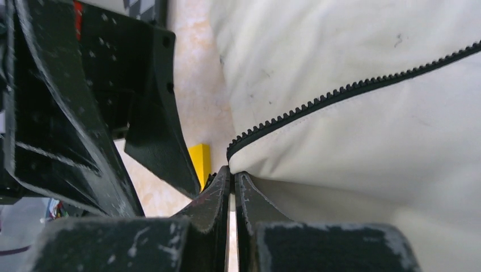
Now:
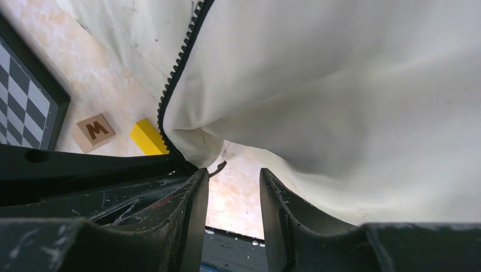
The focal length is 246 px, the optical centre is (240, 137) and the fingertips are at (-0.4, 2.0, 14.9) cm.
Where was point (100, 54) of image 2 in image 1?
[214, 83]
